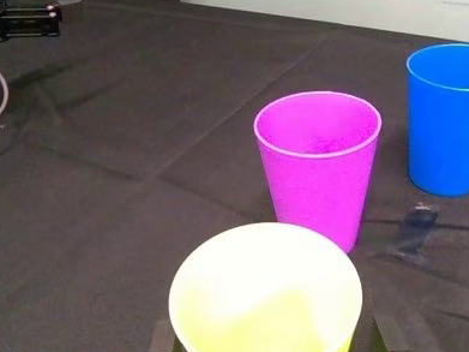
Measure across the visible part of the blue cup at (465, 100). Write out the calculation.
Real size ≈ 9.5 cm
Edge pixels: (465, 43), (465, 194)
Size in pixels = 194 - 43 = 151 px
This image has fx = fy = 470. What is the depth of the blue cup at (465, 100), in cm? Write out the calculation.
Depth = focal length × real size / size in pixels = 470 × 9.5 / 151 = 29.6 cm
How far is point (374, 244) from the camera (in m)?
0.280
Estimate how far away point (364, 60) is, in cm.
48.0
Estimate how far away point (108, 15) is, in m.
0.683
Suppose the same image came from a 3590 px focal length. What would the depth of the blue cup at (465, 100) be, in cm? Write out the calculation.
Depth = focal length × real size / size in pixels = 3590 × 9.5 / 151 = 225.9 cm
